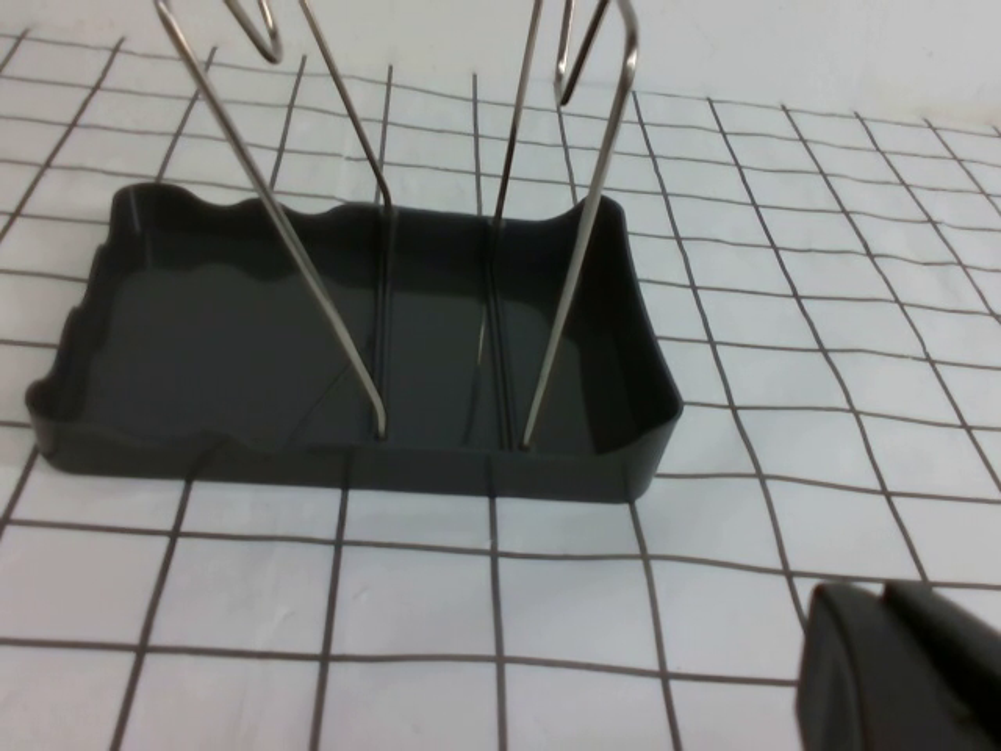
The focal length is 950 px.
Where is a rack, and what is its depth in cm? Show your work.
Pixel: (205, 313)
Endpoints: (100, 250), (627, 250)
Size in pixels = 627 - 100 = 527 px
Actual size ≈ 21.1 cm
Distance from the camera = focal length · actual size / size in pixels = 950 · 21.1 / 527 = 38.0 cm
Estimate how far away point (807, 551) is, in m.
0.334
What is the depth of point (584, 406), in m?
0.363
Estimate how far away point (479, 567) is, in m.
0.303
